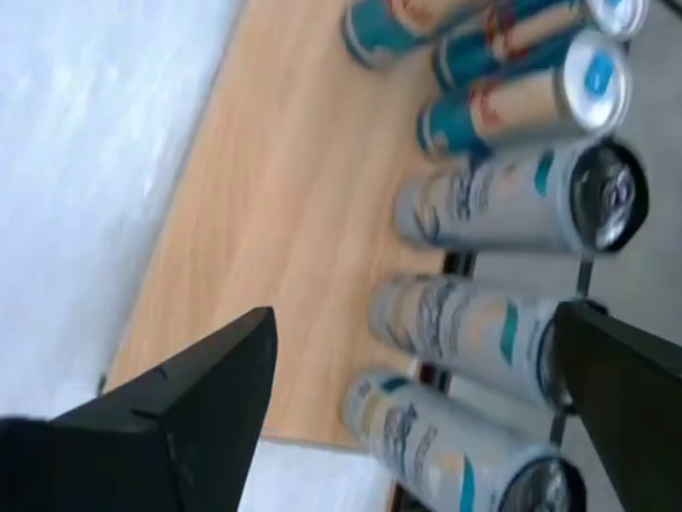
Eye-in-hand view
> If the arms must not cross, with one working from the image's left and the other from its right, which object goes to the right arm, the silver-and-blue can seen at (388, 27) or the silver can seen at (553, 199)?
The silver can
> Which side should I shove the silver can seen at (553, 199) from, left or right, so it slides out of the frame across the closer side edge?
Left
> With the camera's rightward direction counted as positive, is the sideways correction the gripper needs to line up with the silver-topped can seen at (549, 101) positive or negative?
Positive
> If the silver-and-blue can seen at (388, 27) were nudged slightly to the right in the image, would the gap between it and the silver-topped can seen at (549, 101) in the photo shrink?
Yes
